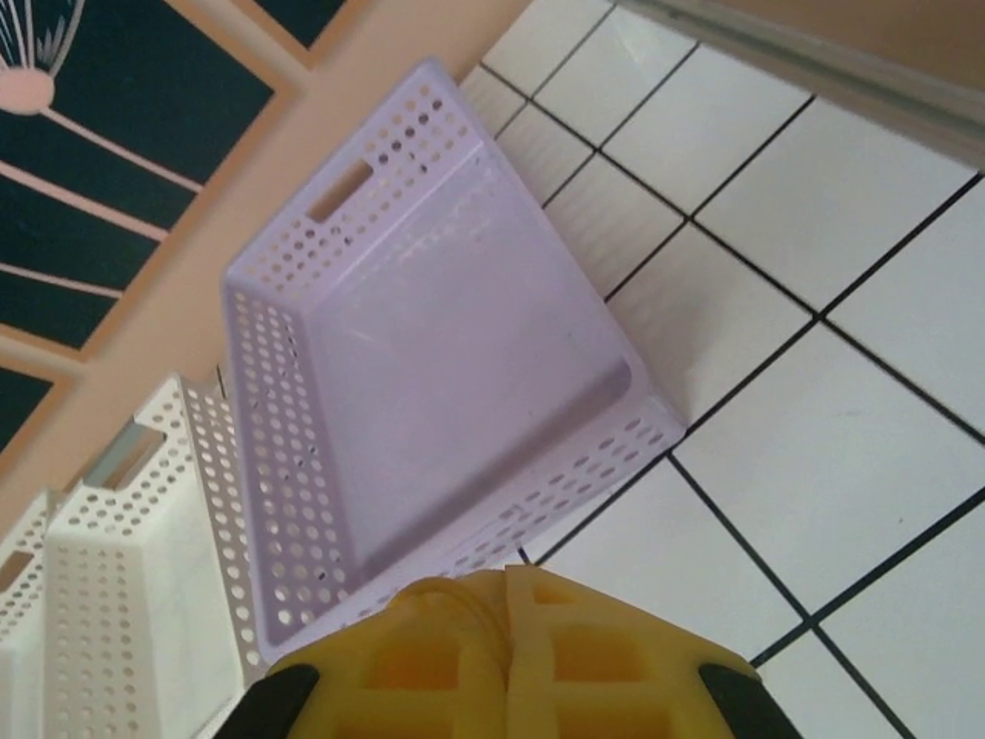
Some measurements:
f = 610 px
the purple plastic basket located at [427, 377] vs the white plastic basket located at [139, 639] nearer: purple plastic basket
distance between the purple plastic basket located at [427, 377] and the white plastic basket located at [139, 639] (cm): 35.1
